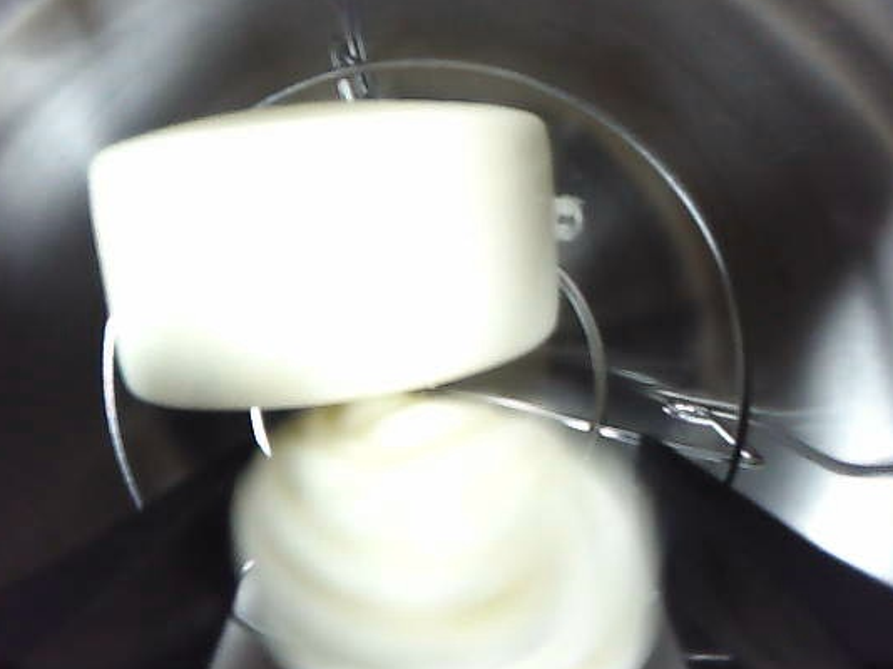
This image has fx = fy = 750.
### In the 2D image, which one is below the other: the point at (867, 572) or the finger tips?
The point at (867, 572) appears below the finger tips in the 2D image.

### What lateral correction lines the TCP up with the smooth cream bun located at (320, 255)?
1.5 cm left to line up with the smooth cream bun located at (320, 255).

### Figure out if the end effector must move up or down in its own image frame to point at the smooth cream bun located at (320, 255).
The answer is up.

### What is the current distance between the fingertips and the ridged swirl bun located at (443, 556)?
About 2.5 cm.

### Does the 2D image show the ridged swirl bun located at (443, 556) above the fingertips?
No.

